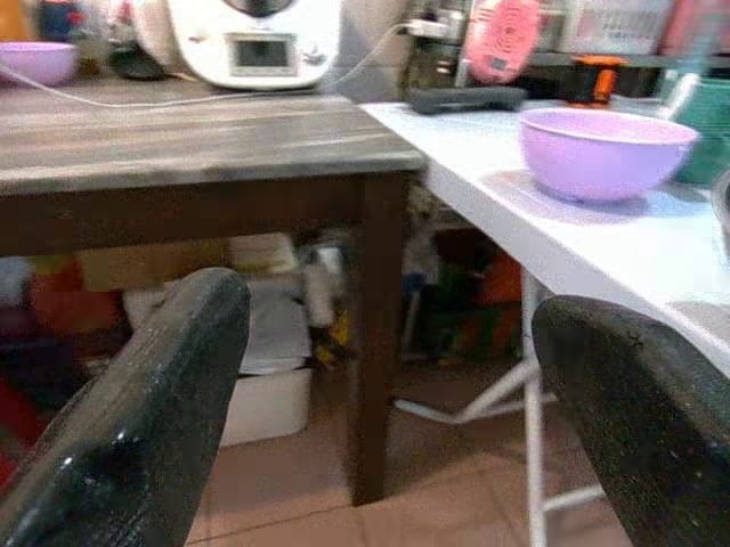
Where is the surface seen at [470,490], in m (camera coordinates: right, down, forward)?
(0.208, 0.453, 0.960)

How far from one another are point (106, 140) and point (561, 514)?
1007mm

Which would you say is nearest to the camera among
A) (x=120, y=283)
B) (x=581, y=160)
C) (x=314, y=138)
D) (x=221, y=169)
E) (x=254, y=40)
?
(x=581, y=160)

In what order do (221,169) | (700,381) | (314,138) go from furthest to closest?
1. (314,138)
2. (221,169)
3. (700,381)

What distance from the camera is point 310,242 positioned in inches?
47.77

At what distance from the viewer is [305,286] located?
3.565ft

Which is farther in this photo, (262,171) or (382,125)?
(382,125)

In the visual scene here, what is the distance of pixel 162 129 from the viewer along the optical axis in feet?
1.959

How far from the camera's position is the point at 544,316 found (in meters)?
0.100

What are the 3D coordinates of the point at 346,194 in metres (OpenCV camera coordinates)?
(-0.027, -0.090, 0.543)

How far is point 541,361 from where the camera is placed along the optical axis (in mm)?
104

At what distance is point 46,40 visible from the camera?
890 mm

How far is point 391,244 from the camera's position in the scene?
604 millimetres

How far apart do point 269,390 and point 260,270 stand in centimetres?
29.5

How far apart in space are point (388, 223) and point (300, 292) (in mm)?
556

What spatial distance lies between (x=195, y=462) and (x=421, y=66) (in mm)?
1055

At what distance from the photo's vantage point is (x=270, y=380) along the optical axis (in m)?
0.937

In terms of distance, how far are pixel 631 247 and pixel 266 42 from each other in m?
0.712

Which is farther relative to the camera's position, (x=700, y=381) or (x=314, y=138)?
(x=314, y=138)

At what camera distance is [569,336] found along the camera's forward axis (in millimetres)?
91

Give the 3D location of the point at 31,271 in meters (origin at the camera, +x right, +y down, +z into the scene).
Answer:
(-0.717, 0.000, 0.981)

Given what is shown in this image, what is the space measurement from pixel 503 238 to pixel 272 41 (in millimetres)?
617

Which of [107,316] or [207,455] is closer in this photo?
[207,455]
